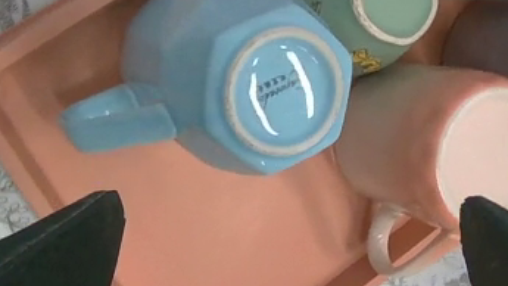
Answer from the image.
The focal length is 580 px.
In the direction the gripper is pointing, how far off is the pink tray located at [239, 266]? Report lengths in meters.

0.078 meters along the approach axis.

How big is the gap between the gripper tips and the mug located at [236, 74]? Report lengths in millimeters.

66 millimeters from the fingertips.

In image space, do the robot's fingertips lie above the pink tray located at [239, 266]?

Yes.

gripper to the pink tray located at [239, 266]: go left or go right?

The answer is left.

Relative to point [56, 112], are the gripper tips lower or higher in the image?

The gripper tips are lower in the image.

